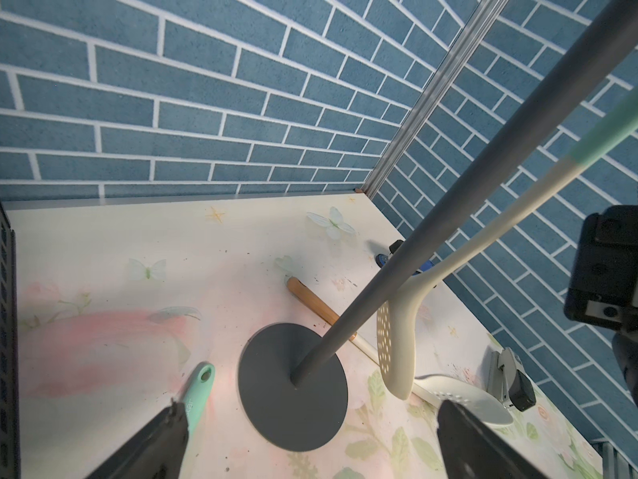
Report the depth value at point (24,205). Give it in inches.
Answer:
12.1 inches
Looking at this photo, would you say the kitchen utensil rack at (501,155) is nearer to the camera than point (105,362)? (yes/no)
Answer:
Yes
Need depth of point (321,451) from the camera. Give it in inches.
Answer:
10.9 inches
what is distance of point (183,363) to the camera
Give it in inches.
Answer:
10.7 inches
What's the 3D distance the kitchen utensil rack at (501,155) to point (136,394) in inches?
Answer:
12.8 inches
